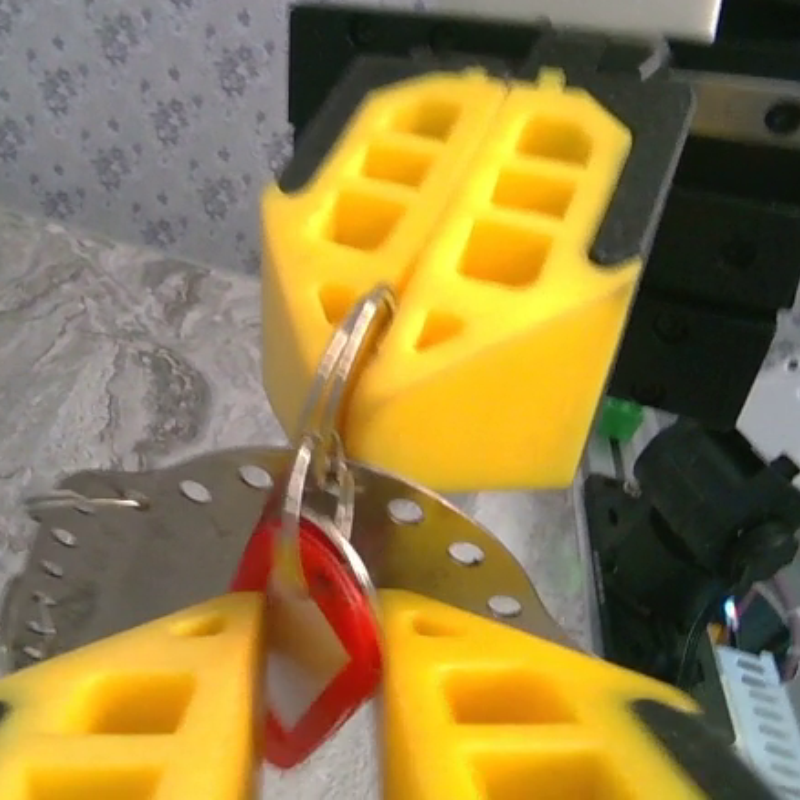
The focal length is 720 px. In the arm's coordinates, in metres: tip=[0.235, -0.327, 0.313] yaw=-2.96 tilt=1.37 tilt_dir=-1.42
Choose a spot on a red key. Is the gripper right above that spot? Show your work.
Red key: at (342, 600)
Where the gripper would land: (314, 632)
Offset right in the picture ~ 0.001 m
Offset up in the picture ~ -0.005 m (measured in the arm's xy plane; from this camera angle, the point appears above the landing spot)
Picture right, in the arm's axes = (cos(yaw), sin(yaw)) = (cos(-2.96), sin(-2.96)) = (-0.984, -0.181)
Picture up, in the arm's axes = (-sin(yaw), cos(yaw)) = (0.181, -0.984)
Move = offset right * picture right + offset up * picture up = 0.001 * (-0.984, -0.181) + (-0.005) * (0.181, -0.984) = (-0.002, 0.005) m
Goal = tip + move = (0.235, -0.327) + (-0.002, 0.005) = (0.233, -0.322) m
Distance to move = sqrt((-0.002)**2 + 0.005**2) = 0.005 m
Lined up (within 0.02 m)? 0.005 < 0.02, so yes
